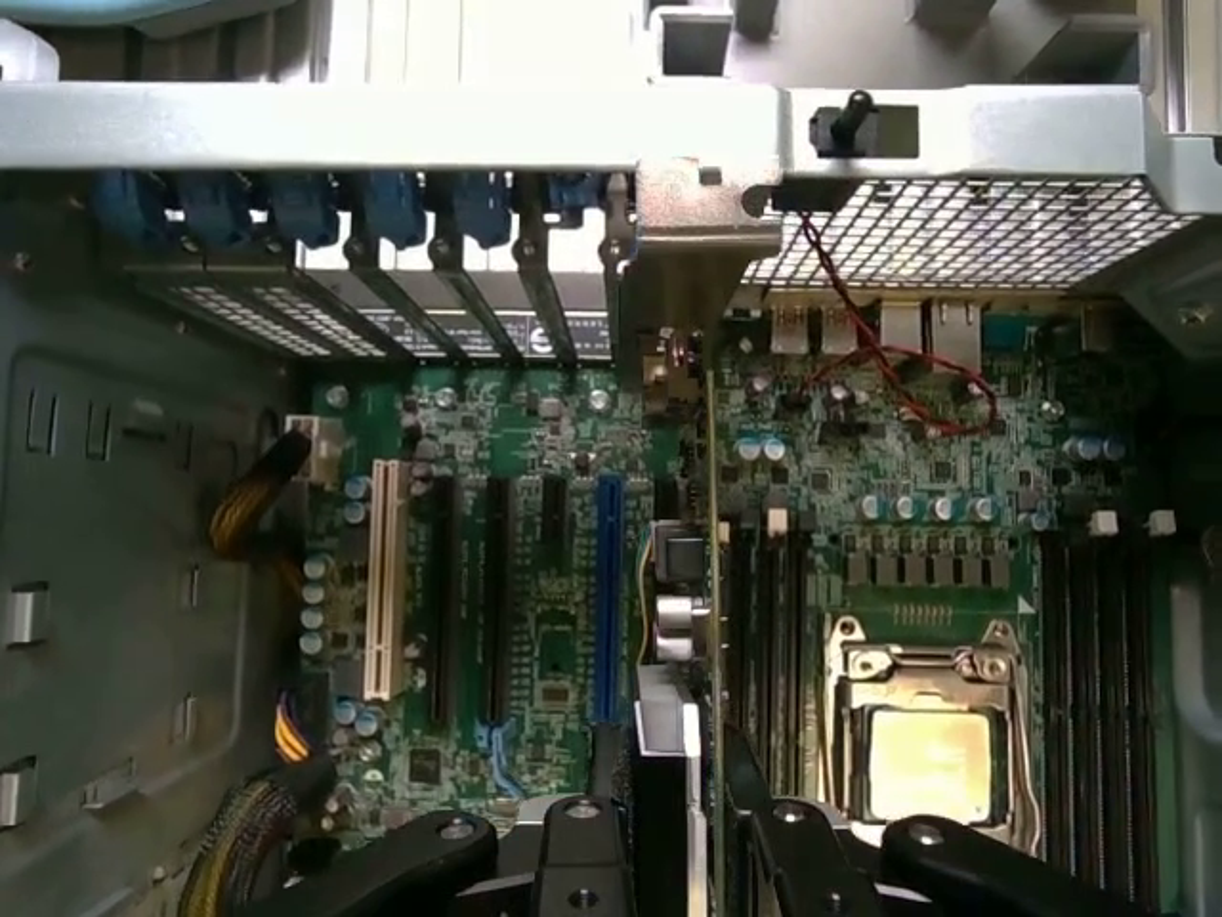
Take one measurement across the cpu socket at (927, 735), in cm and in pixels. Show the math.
True size ≈ 7.1 cm
Endpoints: (829, 735), (1030, 735)
Size in the image = 1030 - 829 = 201 px
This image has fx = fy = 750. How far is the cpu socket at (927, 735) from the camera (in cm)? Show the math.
Distance = focal length · true size / size in the image = 750 · 7.1 / 201 = 26.5 cm
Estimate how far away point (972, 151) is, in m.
0.13
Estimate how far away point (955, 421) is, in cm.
28.0
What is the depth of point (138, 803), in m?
0.20
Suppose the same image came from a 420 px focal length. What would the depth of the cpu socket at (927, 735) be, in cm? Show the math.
Distance = focal length · true size / size in the image = 420 · 7.1 / 201 = 14.8 cm
